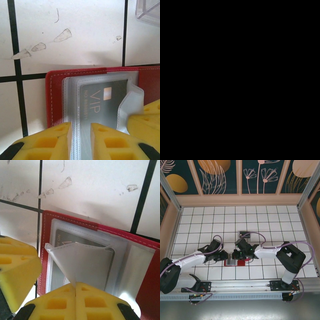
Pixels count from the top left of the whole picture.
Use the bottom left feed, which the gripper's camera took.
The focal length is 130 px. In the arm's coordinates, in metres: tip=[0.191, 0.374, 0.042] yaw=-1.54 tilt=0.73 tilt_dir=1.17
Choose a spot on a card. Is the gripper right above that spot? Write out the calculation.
Card: at (76, 238)
Going straight down, the gripper lands at: (88, 280)
Error right in the picture ≈ -0.016 m
Error up in the picture ≈ 0.033 m
Picture right, in the arm's axes = (cos(yaw), sin(yaw)) = (cos(-1.54), sin(-1.54)) = (0.031, -1.000)
Picture up, in the arm's axes = (-sin(yaw), cos(yaw)) = (1.000, 0.031)
Move = error right * picture right + error up * picture up = -0.016 * (0.031, -1.000) + 0.033 * (1.000, 0.031) = (0.033, 0.017) m
New position = tip + move = (0.191, 0.374) + (0.033, 0.017) = (0.224, 0.391) m
Length of the move = sqrt(0.033^2 + 0.017^2) = 0.037 m
Lined up (within 0.02 m)? 0.037 >= 0.02, so no
